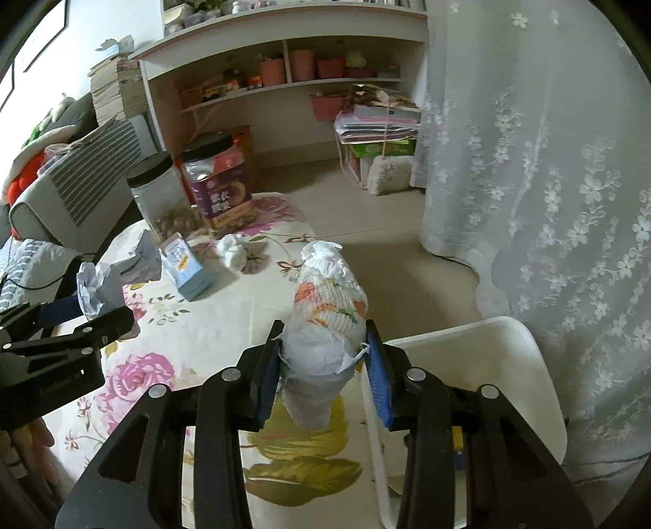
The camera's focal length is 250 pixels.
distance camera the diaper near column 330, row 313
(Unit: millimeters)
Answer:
Roughly 104 millimeters from the viewpoint.
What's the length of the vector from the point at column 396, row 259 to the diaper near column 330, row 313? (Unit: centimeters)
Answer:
Approximately 64.6 centimeters.
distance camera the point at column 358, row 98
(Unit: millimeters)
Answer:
Maybe 788 millimeters.
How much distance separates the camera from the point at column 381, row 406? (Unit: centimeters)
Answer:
About 7.0 centimeters from the camera.
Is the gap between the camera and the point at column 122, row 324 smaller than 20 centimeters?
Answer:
Yes.
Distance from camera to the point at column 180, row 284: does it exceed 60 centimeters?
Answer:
No.
